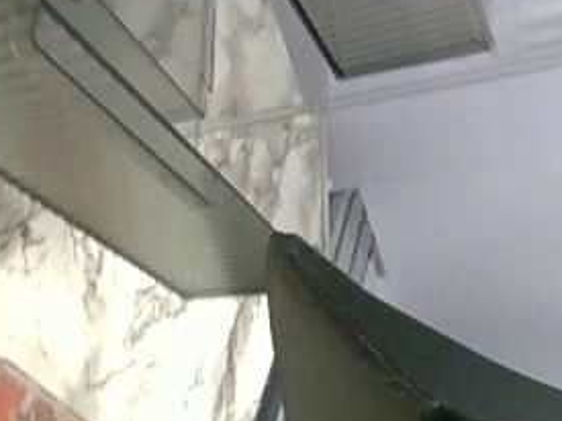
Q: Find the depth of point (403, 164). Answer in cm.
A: 67.9
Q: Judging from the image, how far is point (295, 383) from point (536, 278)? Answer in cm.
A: 62.4
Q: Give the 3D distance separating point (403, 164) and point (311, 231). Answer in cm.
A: 12.4
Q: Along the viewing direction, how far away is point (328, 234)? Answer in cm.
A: 64.0
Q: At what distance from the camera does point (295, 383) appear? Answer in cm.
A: 12.6
